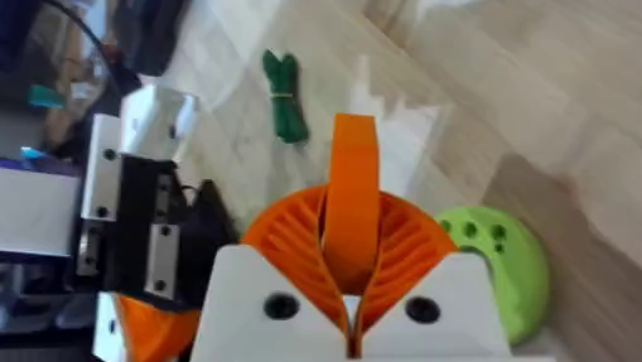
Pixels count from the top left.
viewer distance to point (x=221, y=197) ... 57.8 cm
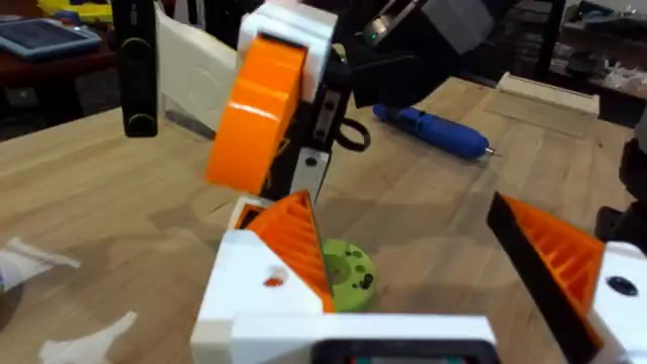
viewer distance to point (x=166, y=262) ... 35.8 cm
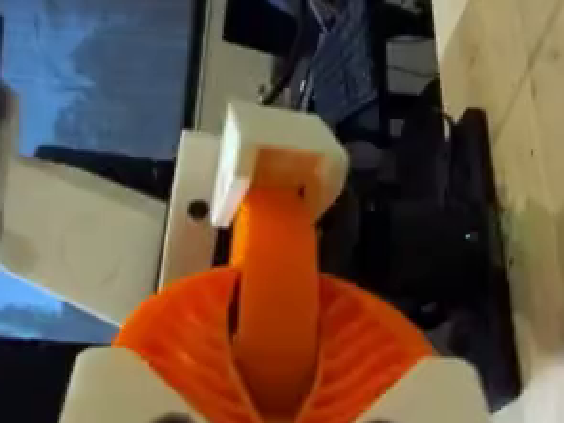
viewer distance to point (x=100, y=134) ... 216.7 cm
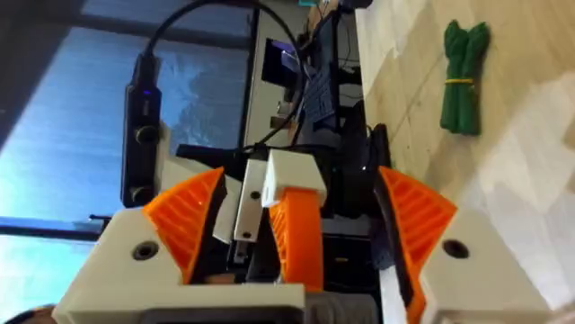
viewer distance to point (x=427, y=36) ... 37.7 cm
